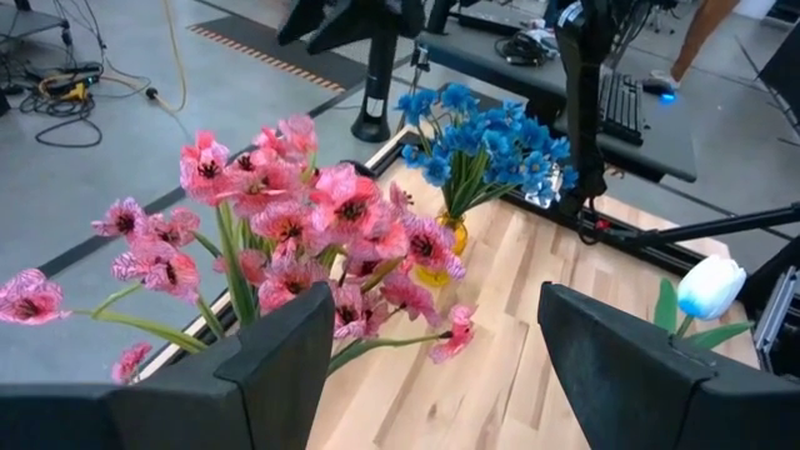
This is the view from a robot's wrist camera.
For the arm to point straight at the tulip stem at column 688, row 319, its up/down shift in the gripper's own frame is 11.1 cm down.
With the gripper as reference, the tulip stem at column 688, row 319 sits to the right.
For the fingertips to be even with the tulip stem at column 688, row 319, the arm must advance 16.4 cm.
